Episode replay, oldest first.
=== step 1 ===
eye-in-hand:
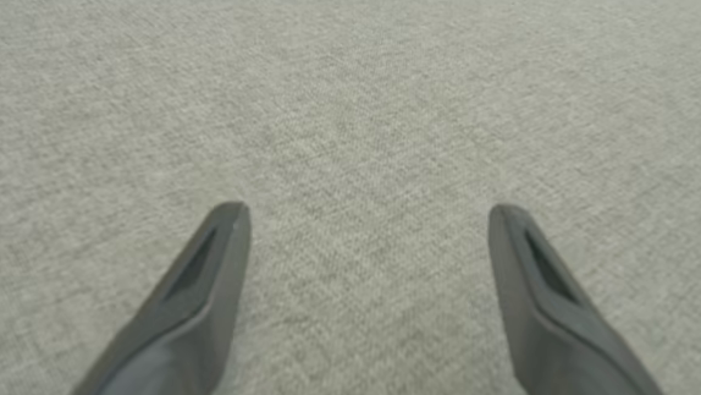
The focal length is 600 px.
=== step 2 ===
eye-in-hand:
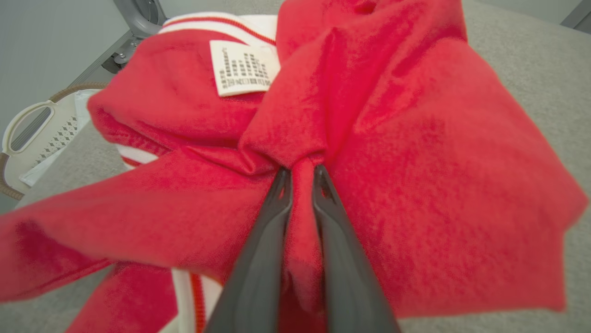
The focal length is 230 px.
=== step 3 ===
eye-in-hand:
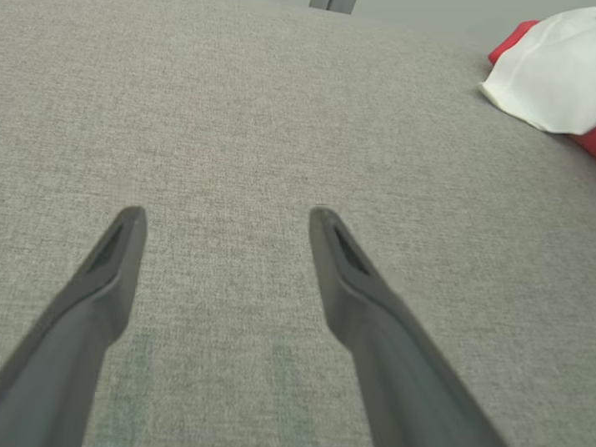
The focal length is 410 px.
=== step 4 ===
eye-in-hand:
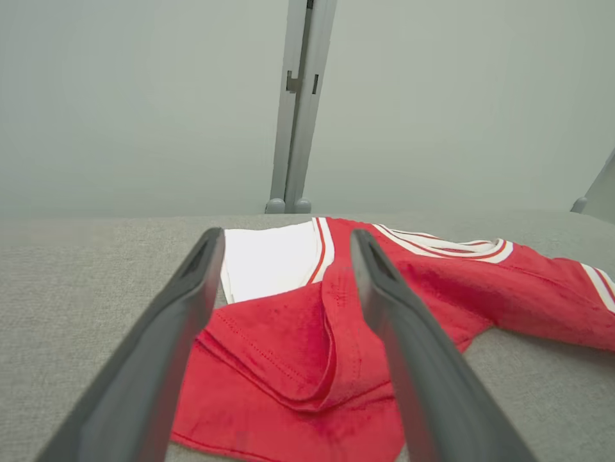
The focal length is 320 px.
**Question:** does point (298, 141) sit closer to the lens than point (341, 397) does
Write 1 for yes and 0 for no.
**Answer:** 0

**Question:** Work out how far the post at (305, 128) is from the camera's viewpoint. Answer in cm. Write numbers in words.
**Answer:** sixty-three centimetres

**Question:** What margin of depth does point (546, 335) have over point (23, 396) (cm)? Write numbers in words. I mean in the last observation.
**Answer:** ten centimetres

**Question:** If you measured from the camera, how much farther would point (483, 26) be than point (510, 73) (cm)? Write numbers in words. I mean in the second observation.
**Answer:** three centimetres

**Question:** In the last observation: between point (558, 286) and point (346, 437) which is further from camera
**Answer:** point (558, 286)

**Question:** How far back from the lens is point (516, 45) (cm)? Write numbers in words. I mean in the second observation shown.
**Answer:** fifteen centimetres

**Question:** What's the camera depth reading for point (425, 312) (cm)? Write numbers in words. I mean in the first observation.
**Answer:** eleven centimetres

